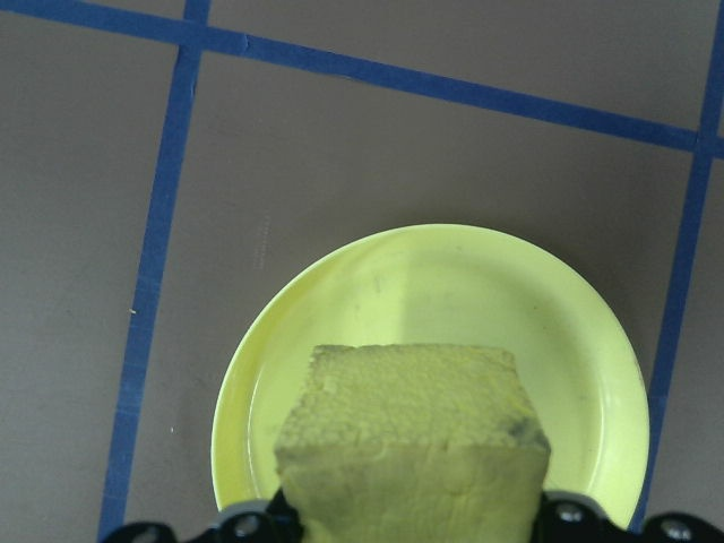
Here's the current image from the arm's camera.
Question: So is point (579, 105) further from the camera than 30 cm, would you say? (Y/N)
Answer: N.

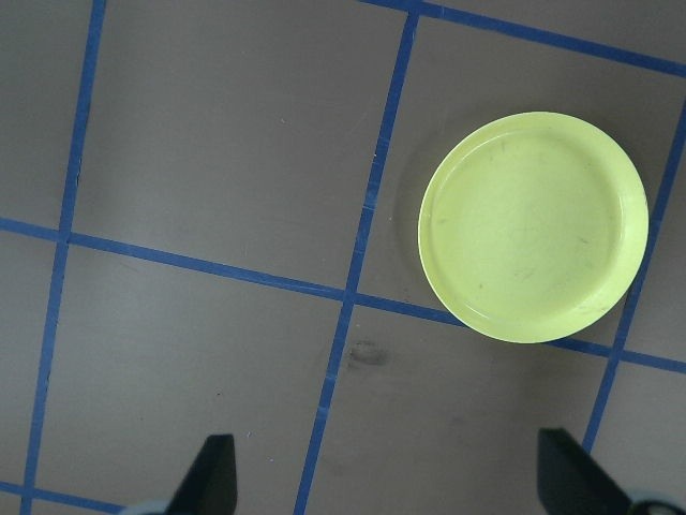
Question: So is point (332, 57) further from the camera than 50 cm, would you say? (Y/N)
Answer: N.

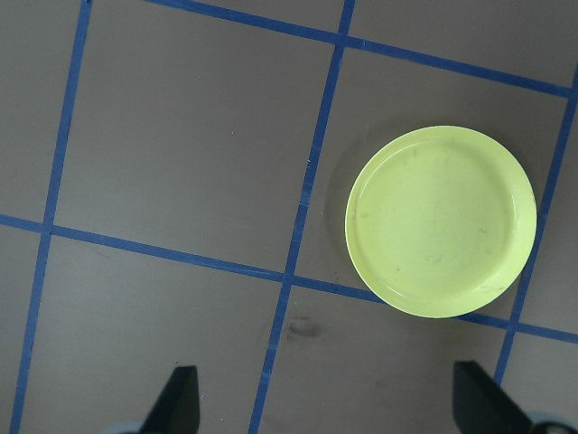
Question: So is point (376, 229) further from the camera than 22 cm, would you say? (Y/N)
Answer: Y.

